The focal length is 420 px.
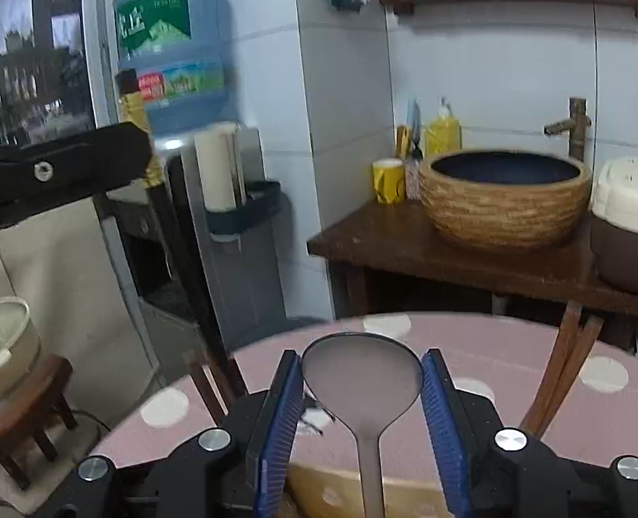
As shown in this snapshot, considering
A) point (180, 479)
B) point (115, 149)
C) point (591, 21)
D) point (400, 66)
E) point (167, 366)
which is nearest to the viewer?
point (180, 479)

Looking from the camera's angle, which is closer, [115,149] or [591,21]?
[115,149]

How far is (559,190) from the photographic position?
0.656m

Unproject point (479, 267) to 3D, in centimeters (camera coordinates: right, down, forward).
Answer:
(29.5, 1.6, 72.9)

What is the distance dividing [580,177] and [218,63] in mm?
833

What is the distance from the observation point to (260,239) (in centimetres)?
106.7

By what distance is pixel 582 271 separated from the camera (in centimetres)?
65.2

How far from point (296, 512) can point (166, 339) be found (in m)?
0.978

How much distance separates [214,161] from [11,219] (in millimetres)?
756

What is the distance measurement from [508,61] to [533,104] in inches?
5.25

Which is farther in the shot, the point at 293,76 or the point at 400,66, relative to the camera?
the point at 400,66

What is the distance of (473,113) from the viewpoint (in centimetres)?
104.4

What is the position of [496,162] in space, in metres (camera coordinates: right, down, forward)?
(0.434, -0.240, 0.942)

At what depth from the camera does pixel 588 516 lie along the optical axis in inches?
2.19

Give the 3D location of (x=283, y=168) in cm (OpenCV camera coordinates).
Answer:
(-8.7, -21.8, 99.2)

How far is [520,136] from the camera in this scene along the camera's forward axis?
3.247 ft

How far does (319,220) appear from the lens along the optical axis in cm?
99.6

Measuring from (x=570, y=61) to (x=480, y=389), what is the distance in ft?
2.854

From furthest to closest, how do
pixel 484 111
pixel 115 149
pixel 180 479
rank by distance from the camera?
pixel 484 111
pixel 115 149
pixel 180 479

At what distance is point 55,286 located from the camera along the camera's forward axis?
0.929m

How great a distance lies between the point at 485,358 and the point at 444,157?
1.891ft

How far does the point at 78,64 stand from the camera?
0.937 metres

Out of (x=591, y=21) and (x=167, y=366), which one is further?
(x=167, y=366)
